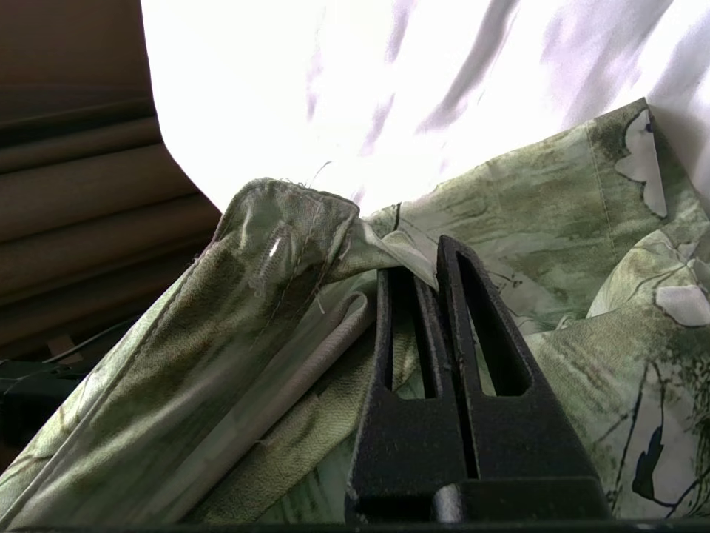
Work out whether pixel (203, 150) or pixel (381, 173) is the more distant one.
pixel (203, 150)
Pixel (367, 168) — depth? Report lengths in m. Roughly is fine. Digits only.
0.31
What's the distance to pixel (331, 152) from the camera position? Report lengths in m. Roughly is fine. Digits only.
0.34
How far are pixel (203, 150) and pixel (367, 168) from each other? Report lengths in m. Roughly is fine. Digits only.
0.25
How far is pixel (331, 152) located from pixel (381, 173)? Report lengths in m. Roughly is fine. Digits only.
0.06
